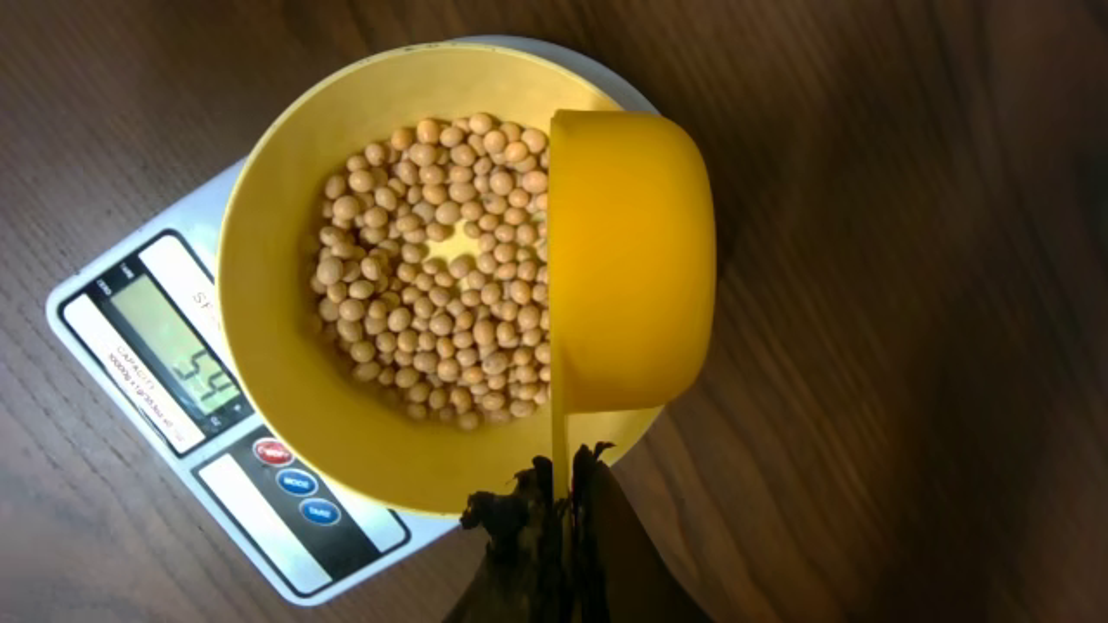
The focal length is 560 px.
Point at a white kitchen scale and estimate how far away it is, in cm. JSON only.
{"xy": [132, 317], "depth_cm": 19.5}
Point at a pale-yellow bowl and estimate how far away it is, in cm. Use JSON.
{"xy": [409, 464], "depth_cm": 16.3}
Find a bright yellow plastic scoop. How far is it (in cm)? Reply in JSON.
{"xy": [632, 224], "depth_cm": 9.4}
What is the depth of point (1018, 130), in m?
0.24
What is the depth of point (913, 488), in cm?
26.2
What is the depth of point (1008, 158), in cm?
23.9
